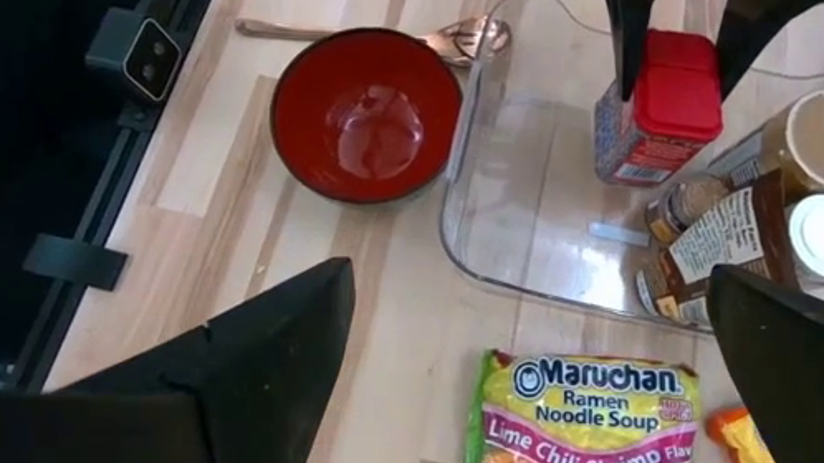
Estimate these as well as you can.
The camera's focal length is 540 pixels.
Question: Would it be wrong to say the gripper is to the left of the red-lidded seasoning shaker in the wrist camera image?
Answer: no

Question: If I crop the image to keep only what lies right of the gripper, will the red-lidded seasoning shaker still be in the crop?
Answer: yes

